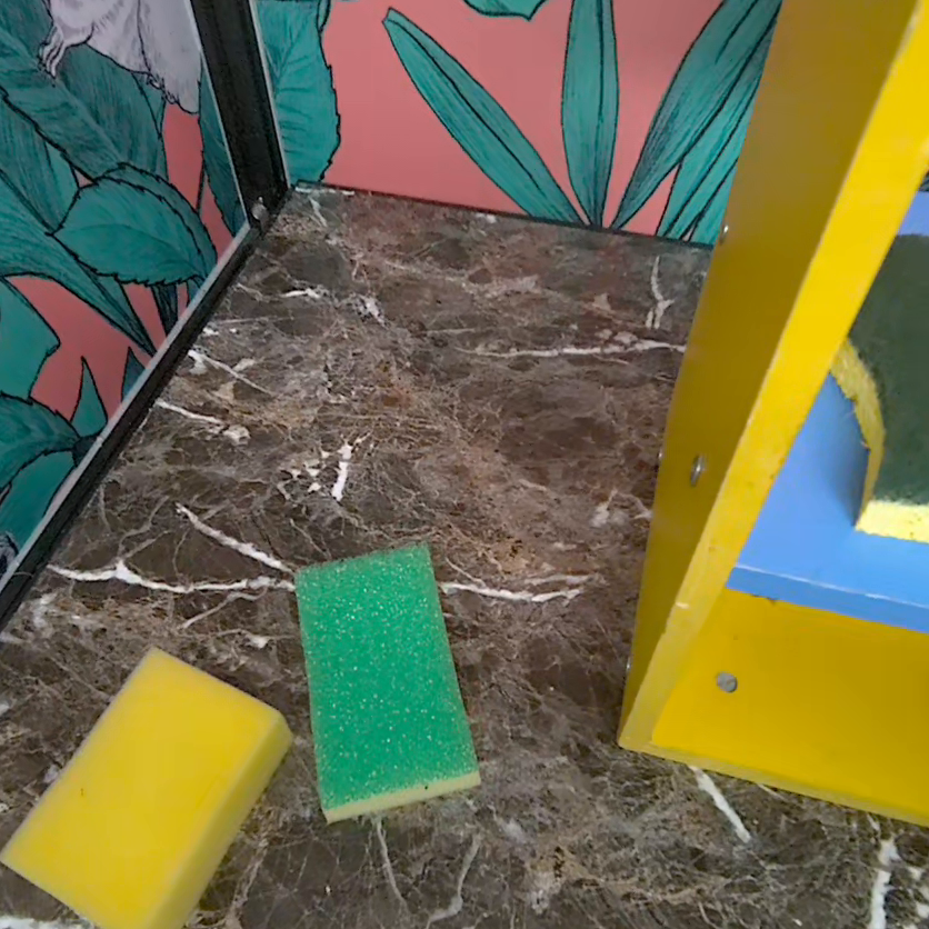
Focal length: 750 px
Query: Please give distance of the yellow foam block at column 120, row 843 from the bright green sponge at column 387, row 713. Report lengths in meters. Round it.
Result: Looks like 0.12 m.
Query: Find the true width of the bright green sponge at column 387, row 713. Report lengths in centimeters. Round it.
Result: 7 cm wide.
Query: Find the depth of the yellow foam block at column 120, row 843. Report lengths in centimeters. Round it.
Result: The depth is 30 cm.
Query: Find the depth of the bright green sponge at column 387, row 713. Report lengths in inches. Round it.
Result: About 13 in.
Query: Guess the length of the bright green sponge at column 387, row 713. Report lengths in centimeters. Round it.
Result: Around 11 cm long.
